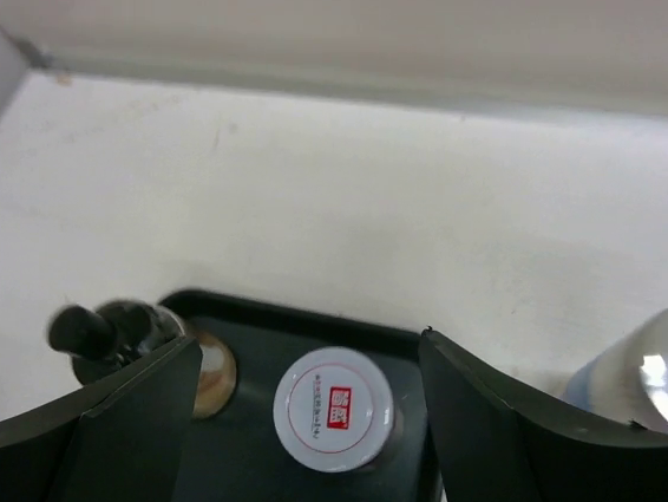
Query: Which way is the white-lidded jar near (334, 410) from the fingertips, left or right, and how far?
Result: Approximately 1.0 centimeters right.
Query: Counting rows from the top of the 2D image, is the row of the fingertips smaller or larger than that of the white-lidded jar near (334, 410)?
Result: The row number is smaller for the fingertips.
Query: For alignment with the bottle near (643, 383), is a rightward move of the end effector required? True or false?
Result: true
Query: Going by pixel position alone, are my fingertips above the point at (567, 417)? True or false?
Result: True.
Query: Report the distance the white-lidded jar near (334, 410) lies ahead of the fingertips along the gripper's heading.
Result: 2.0 centimeters along the approach axis.
